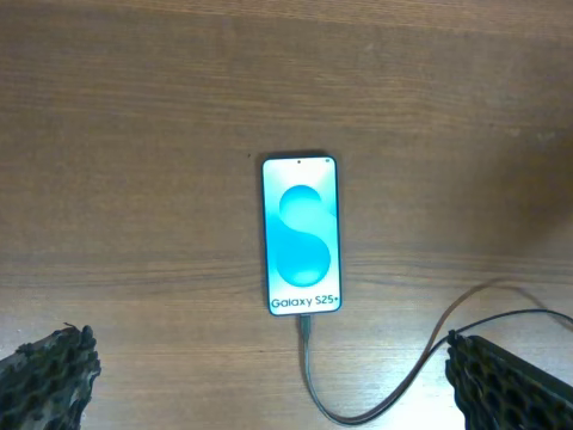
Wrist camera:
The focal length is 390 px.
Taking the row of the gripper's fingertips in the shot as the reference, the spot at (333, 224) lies above it.
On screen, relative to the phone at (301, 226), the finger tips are lower.
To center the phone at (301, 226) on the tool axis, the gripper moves 0.8 in right and 4.3 in down.
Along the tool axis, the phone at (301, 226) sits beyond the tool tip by 10.8 in.
